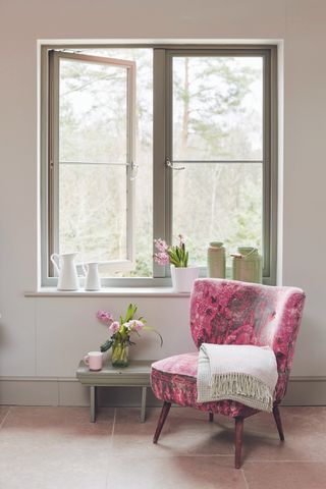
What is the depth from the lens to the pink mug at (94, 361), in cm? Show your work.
Opposite edges: (93, 351), (93, 370)
True span across the view ≈ 11.1 cm
Apparent span = 370 - 351 = 19 px
Focal length ≈ 590 px
Distance = focal length · true span / apparent span = 590 · 11.1 / 19 = 344.7 cm
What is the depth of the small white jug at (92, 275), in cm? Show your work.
Opposite edges: (92, 262), (92, 291)
True span across the view ≈ 18.1 cm
Apparent span = 291 - 262 = 29 px
Distance = focal length · true span / apparent span = 590 · 18.1 / 29 = 368.2 cm
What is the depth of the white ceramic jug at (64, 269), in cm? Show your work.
Opposite edges: (64, 253), (64, 291)
True span across the view ≈ 23.5 cm
Apparent span = 291 - 253 = 38 px
Distance = focal length · true span / apparent span = 590 · 23.5 / 38 = 364.9 cm
